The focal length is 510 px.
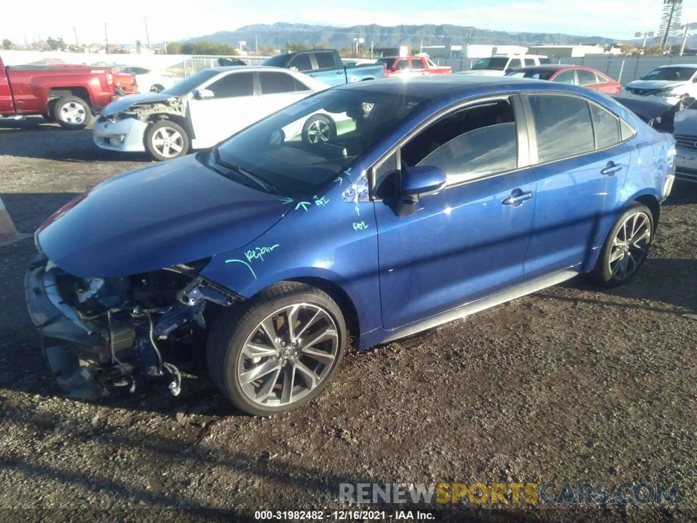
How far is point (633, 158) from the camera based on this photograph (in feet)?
13.4

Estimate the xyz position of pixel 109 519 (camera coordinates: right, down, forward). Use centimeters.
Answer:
(-104, 112, 221)

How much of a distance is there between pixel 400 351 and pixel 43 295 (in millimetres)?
2210

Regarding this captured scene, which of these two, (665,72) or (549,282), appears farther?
(665,72)

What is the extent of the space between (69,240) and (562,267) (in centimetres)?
340

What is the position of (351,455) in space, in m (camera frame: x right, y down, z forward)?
(0.01, 0.99, 2.58)

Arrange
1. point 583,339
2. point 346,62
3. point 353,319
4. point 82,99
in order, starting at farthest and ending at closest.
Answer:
1. point 346,62
2. point 82,99
3. point 583,339
4. point 353,319

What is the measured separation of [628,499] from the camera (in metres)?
2.37

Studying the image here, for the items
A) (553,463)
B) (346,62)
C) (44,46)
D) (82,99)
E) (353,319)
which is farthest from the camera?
(44,46)

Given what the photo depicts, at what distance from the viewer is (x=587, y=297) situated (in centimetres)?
428

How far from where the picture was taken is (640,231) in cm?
443

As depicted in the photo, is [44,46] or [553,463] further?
[44,46]

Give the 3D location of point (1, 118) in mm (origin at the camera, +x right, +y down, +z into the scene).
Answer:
(-9414, -3867, 13742)

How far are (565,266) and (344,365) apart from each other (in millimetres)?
1939

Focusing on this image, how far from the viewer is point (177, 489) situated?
2.36m

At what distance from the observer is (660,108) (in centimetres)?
594

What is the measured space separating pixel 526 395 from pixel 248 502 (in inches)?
67.9

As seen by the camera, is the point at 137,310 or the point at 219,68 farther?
the point at 219,68

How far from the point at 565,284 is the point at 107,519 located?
3.90 m

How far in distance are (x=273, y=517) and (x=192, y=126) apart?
800 cm

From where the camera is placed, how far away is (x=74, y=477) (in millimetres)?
2416

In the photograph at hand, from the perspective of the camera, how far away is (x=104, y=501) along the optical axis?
229 centimetres

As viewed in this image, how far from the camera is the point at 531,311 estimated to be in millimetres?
4070
